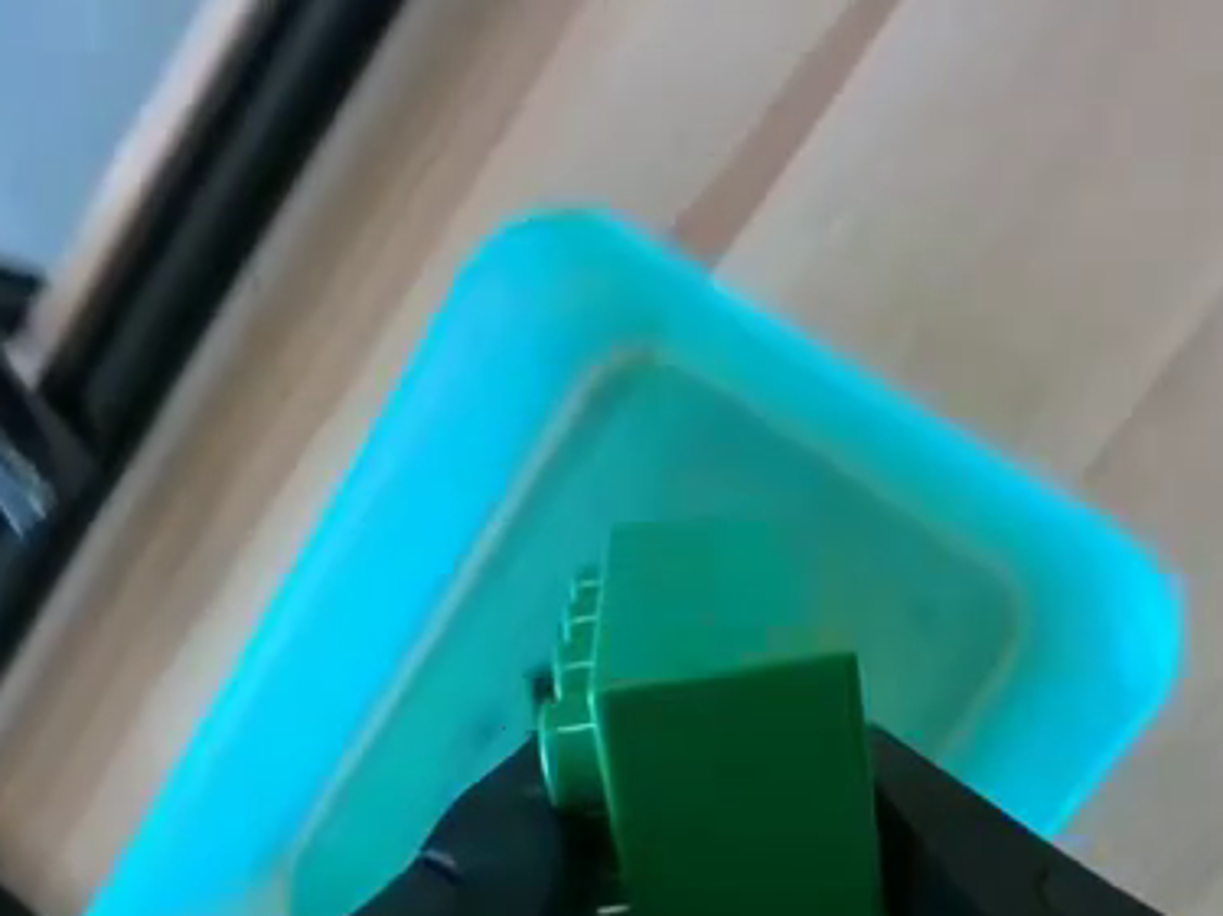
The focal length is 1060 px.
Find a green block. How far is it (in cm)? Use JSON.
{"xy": [699, 718], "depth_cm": 7.4}
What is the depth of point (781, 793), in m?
0.075
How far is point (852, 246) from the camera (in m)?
0.226
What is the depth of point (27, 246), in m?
1.089
